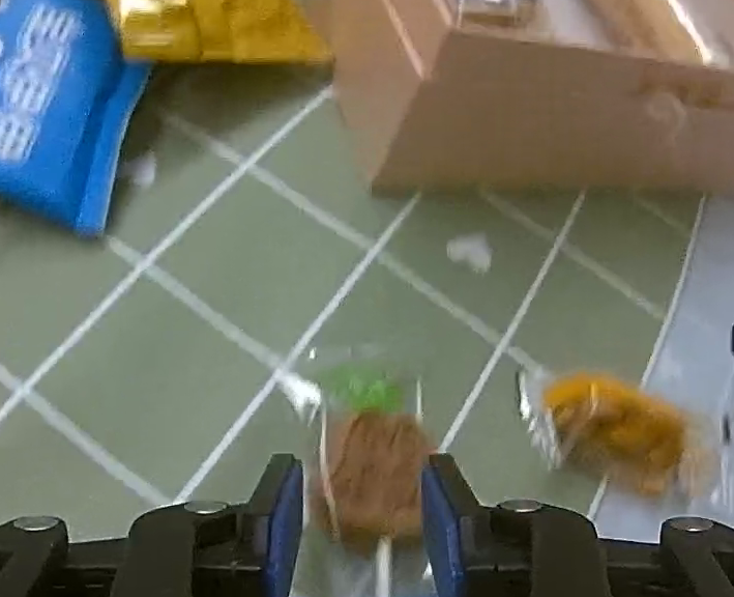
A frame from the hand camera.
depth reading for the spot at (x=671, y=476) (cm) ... 22.5
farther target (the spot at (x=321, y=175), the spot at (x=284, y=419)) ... spot at (x=321, y=175)
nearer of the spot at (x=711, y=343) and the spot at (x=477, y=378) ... spot at (x=477, y=378)
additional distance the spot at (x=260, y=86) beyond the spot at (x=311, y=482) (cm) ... 6.6
